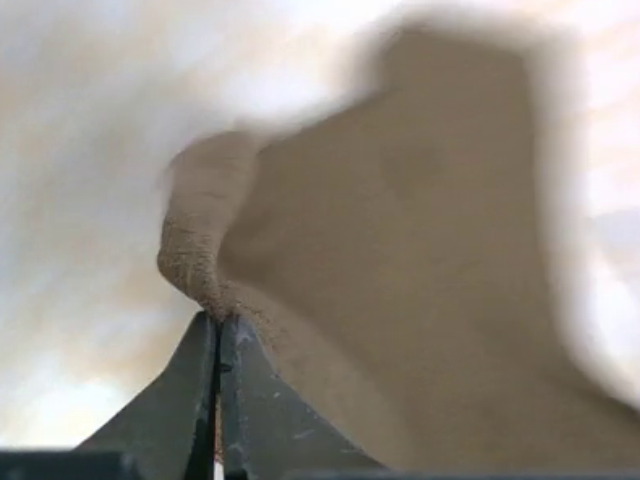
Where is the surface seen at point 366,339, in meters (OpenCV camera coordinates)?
(0.026, 0.059, 0.421)

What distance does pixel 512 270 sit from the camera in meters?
0.494

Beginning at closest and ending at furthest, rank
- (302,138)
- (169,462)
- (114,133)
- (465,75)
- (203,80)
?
(169,462) < (114,133) < (203,80) < (302,138) < (465,75)

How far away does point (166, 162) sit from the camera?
36.5cm

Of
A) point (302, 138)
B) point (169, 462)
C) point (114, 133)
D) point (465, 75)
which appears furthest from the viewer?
point (465, 75)

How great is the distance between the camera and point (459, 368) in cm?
46.8

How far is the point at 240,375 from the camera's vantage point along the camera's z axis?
107 mm

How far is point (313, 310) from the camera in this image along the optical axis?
39.5 centimetres

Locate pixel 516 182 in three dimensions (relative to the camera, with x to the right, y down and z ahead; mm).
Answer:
(128, -38, 489)

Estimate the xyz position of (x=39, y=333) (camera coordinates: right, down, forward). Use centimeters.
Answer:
(-14.0, 4.7, 33.3)

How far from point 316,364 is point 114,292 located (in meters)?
0.116

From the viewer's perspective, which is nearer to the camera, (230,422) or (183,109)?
(230,422)

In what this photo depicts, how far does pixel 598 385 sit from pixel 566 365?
4.8cm

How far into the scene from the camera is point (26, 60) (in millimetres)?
324

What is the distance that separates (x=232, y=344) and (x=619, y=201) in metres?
0.499

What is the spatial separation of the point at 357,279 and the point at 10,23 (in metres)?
0.234

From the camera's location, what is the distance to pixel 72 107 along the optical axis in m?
0.337

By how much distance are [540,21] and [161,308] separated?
0.333 meters

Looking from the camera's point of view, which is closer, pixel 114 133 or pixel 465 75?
pixel 114 133

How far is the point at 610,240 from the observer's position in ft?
1.824

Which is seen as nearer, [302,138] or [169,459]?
[169,459]

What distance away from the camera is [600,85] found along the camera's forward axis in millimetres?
544

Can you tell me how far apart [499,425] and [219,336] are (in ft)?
1.306
